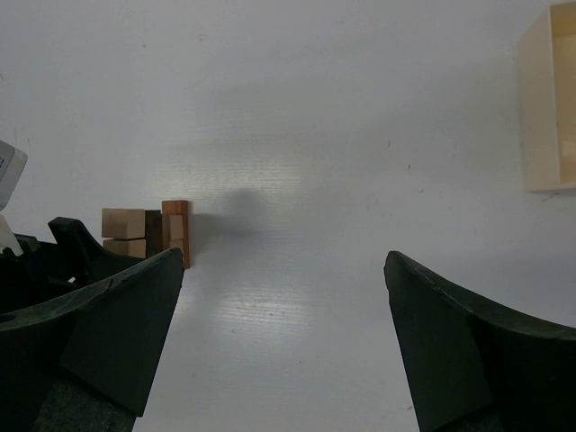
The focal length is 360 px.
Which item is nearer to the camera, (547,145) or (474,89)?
(547,145)

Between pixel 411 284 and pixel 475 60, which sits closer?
pixel 411 284

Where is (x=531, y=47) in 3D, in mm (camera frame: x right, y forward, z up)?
(236, 350, 167)

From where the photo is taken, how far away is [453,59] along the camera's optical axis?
0.396m

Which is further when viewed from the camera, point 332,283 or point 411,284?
point 332,283

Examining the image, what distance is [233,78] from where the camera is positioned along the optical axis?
448 millimetres

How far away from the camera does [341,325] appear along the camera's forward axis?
424 millimetres

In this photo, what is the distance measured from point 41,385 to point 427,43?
45.1 cm

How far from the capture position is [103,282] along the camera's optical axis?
0.346 ft

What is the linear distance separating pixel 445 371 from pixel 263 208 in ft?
1.196

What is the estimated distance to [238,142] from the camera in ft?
1.467

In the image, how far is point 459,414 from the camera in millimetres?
82

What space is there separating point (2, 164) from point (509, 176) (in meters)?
0.449

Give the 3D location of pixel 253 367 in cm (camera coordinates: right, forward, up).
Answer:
(-5.3, 44.7, -19.5)

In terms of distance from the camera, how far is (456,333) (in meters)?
0.083

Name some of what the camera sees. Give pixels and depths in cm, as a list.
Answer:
- tower (148, 234): 38.2 cm
- pale wooden open box (549, 98): 32.6 cm

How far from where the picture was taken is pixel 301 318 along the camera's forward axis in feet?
1.423

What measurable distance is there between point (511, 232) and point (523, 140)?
0.101 metres
